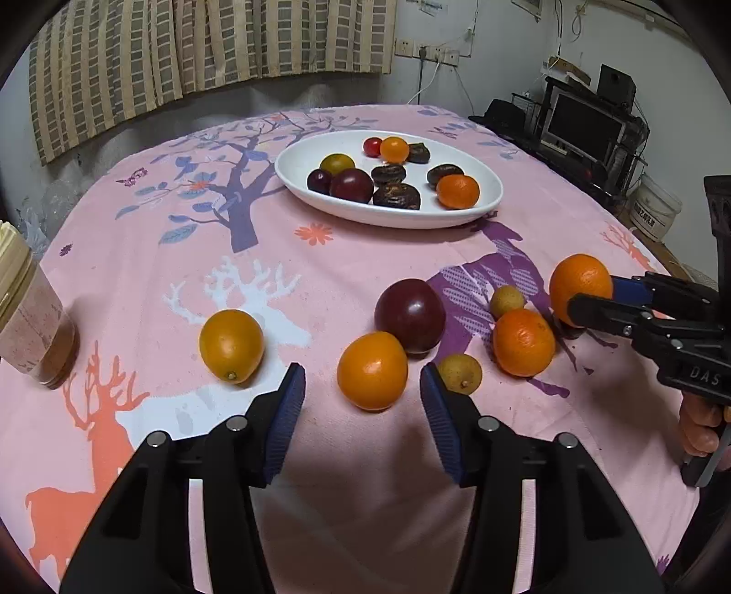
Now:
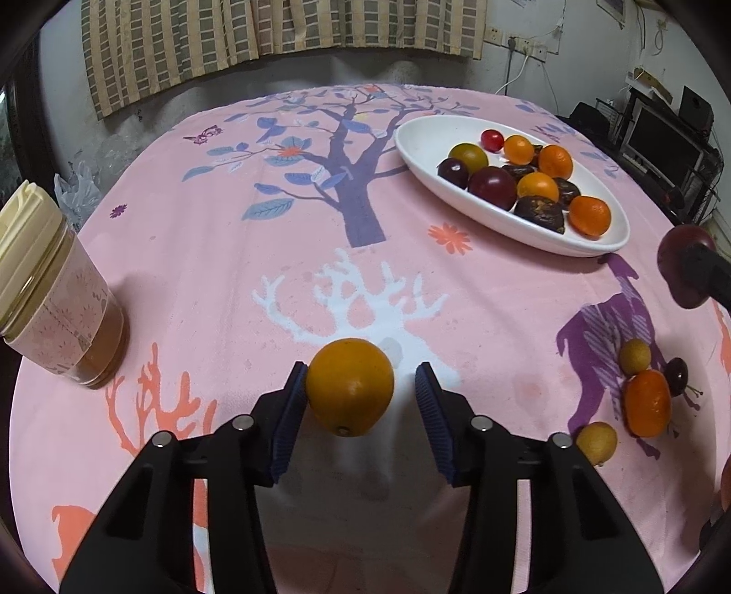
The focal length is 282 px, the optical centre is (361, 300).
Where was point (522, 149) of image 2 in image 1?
[396, 148]
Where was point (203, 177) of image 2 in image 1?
[131, 214]
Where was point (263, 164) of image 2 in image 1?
[177, 198]
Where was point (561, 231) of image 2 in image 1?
[414, 208]
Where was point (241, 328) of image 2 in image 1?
[154, 321]
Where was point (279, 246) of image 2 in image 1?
[182, 260]
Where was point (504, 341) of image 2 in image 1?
[352, 303]
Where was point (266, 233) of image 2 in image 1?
[174, 252]
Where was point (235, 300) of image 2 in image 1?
[151, 302]
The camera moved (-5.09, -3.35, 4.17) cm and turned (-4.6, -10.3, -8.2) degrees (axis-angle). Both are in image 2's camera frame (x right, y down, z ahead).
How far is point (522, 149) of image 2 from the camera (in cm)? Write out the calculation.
Same point in image 1: (396, 148)
Lens distortion: too large to triangulate
Depth: about 24.5 cm
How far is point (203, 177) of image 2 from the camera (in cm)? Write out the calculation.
Same point in image 1: (131, 214)
Lens distortion: too large to triangulate
Depth: about 24.4 cm
